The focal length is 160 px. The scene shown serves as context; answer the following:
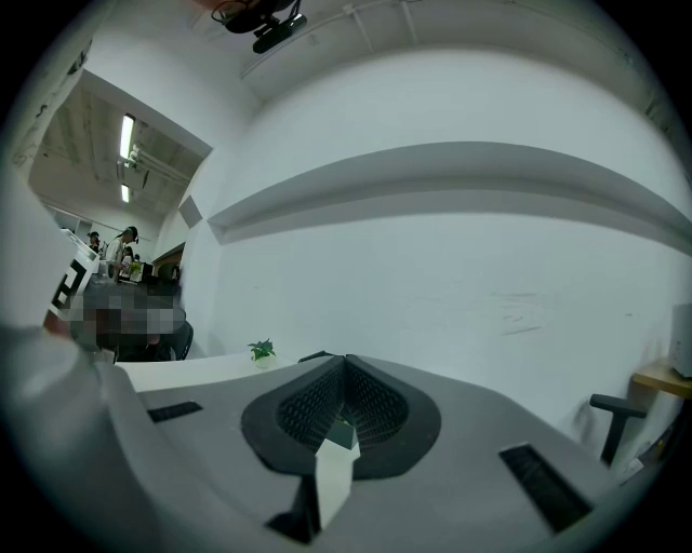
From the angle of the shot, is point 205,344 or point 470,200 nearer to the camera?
point 470,200

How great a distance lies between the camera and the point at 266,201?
2.637 feet

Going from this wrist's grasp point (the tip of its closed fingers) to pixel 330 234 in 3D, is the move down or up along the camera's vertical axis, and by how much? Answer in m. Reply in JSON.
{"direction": "up", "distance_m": 0.229}

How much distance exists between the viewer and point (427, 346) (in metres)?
0.445

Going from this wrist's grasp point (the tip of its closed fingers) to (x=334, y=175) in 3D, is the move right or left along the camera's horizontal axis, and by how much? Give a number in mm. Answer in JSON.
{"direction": "left", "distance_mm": 34}

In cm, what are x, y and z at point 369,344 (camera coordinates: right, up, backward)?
(8.3, -23.0, -52.0)

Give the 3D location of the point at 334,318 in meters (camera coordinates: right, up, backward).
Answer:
(-0.037, -0.157, -0.591)

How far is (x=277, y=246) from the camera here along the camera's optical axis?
807 millimetres

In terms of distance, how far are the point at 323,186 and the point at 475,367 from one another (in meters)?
0.883

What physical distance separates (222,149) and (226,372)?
175.7cm

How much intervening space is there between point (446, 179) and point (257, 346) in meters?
0.946

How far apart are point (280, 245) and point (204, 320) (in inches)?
36.01

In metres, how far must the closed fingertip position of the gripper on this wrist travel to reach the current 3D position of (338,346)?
0.498

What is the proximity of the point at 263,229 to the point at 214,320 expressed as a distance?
0.752m

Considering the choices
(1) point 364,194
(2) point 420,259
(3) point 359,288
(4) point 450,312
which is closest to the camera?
(4) point 450,312

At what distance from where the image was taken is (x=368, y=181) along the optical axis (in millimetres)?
617

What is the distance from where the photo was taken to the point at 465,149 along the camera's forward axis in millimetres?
369

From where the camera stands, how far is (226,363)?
18.19 inches

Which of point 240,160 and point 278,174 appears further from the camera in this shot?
point 240,160

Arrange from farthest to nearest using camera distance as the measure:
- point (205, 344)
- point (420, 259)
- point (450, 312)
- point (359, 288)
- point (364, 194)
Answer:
point (205, 344), point (364, 194), point (359, 288), point (420, 259), point (450, 312)

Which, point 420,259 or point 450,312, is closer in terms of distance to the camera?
point 450,312

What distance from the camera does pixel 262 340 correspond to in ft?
2.372

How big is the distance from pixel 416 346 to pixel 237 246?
1.181 m

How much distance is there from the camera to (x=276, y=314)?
28.12 inches

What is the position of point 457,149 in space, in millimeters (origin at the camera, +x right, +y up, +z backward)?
(363, 406, -379)

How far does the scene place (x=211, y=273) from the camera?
1.065 meters

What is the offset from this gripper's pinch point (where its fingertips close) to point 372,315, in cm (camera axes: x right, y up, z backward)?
(10.1, -8.3, -43.0)
